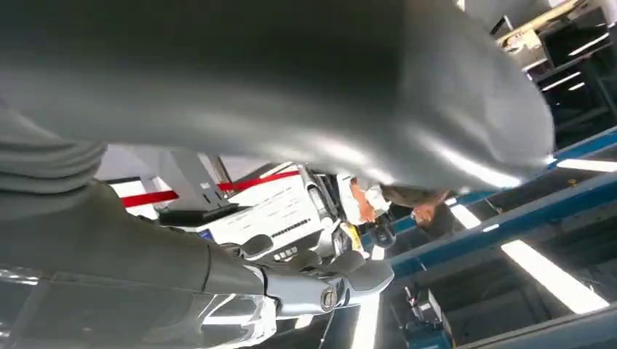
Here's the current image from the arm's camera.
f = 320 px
**Question:** Is the surface at (206, 182) at a shallower depth than the surface at (433, 322)? Format: JSON
**Answer:** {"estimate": true}

**Question:** How far off is the surface at (433, 322) from the surface at (206, 182)? (in metres) Format: JSON
**Answer:** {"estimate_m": 1.72}

**Question:** In terms of distance to the camera, which is greater: the surface at (553, 333) or the surface at (177, 201)? Format: JSON
**Answer:** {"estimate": "surface at (553, 333)"}

**Question:** What's the z-distance of the surface at (225, 207) from the camera? (in metres) Format: JSON
**Answer:** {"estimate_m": 1.40}

**Question:** Camera-to-surface at (181, 188) range? (in metres) Format: JSON
**Answer:** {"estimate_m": 1.34}

**Question:** distance from camera to the surface at (372, 318)? (in metres) Format: JSON
**Answer:** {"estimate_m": 2.80}

**Question:** Checking: how far is the surface at (181, 188) from the surface at (177, 201)? (in metres) Format: JSON
**Answer:** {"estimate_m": 0.07}

